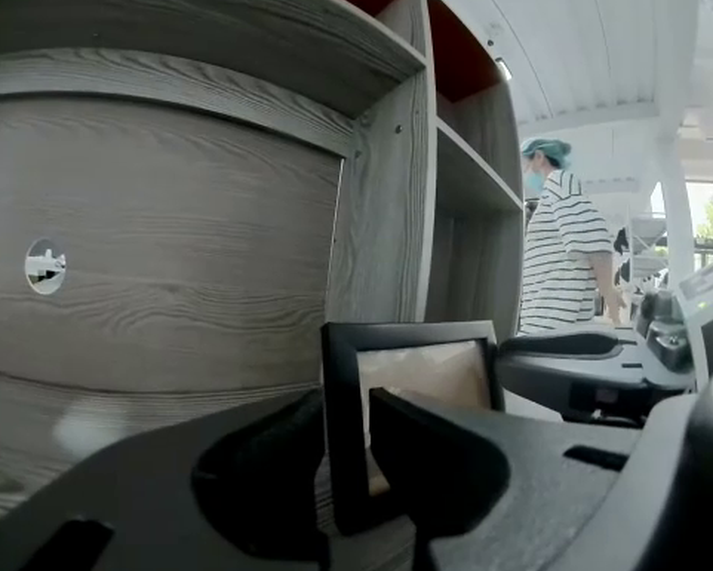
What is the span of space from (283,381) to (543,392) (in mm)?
243

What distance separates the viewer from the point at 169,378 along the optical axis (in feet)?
0.553

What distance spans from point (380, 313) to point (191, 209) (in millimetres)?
199

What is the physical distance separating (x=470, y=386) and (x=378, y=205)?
0.167 metres

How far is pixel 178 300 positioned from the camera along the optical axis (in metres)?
0.174

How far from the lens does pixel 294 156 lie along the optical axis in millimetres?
224

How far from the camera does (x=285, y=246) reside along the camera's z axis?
232 millimetres

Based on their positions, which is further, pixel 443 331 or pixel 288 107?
pixel 288 107

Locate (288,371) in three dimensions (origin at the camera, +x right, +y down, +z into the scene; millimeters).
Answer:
(-78, 99, 241)

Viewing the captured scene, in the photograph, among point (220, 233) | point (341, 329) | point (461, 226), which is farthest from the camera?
point (461, 226)

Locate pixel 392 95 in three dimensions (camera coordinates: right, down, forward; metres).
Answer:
(0.039, -0.196, 0.188)

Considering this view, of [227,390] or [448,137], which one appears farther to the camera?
[227,390]

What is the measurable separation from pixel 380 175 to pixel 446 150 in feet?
0.237

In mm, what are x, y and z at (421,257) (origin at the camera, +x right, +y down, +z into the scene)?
(47, -20, 158)

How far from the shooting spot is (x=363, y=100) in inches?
8.15

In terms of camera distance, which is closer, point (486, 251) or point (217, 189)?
point (217, 189)

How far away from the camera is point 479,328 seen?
15.8cm

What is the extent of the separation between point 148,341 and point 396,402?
221 millimetres

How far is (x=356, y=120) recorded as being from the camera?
0.239 m

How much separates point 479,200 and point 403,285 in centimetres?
23.6

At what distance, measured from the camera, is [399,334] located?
0.129 meters

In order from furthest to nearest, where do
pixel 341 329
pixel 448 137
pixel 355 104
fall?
1. pixel 355 104
2. pixel 448 137
3. pixel 341 329

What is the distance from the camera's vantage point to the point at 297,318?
0.245m
